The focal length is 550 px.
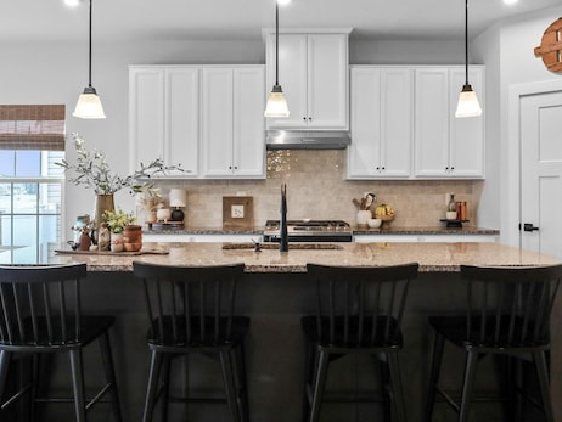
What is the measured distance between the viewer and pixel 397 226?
5.21 m

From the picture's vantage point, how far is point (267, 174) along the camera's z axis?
5.23 metres

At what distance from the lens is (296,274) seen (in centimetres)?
267

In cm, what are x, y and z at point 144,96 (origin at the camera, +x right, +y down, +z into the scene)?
(-123, -103, 488)

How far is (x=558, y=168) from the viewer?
14.0 feet

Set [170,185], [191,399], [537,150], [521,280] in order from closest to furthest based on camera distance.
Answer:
[521,280] → [191,399] → [537,150] → [170,185]

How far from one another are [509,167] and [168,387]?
129 inches

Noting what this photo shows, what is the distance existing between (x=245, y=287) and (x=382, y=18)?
2912 mm

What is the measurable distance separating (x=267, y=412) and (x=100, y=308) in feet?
3.18

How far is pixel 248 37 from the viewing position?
16.5 feet

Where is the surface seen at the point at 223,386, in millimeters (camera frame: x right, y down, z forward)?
(-289, 871, 2768)

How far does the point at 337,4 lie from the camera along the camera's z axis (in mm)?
4165

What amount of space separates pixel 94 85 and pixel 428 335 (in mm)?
3989

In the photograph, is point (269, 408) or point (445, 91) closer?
point (269, 408)

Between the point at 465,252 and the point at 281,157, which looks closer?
the point at 465,252

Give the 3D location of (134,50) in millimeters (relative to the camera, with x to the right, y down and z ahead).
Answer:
(-1414, -1549, 5209)

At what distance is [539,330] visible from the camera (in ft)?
7.57

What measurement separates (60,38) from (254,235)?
2620 millimetres

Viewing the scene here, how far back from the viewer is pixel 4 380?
229 cm

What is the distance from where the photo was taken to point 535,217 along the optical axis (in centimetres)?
440

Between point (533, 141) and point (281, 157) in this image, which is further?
point (281, 157)

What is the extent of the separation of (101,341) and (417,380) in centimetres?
154

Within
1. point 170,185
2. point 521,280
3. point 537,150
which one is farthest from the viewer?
point 170,185
